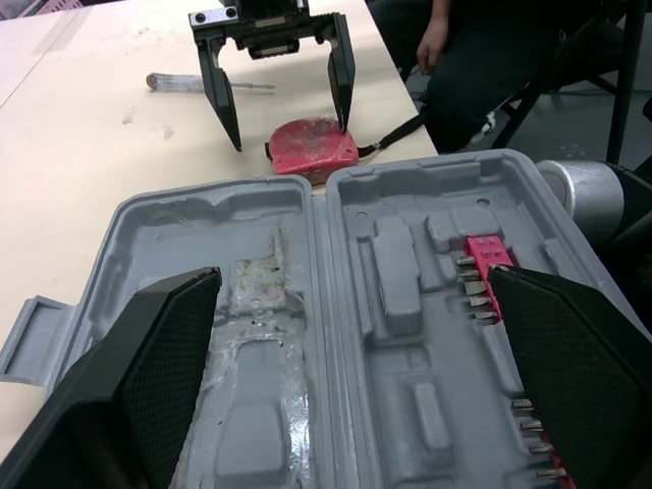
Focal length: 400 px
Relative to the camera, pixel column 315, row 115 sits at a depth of 33 cm.
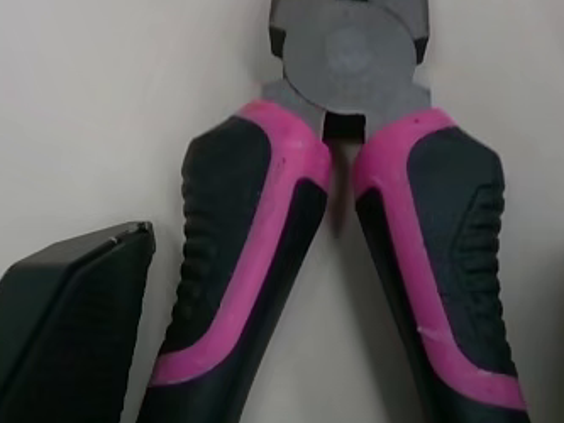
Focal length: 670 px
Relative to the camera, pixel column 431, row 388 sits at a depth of 8 cm.
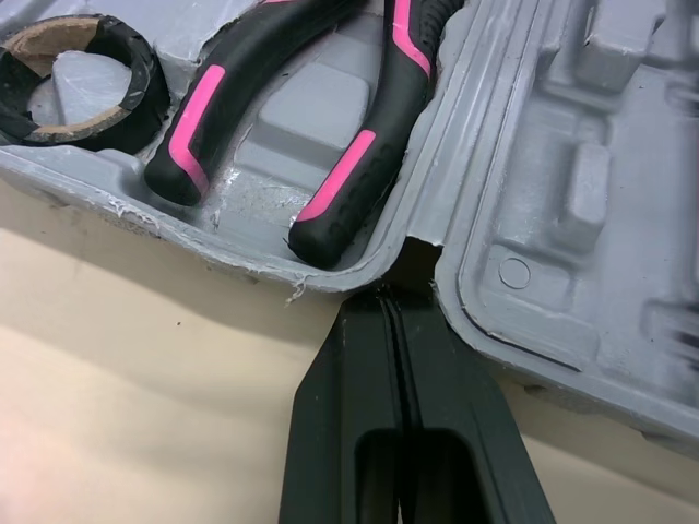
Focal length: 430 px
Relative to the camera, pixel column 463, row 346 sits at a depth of 7 cm.
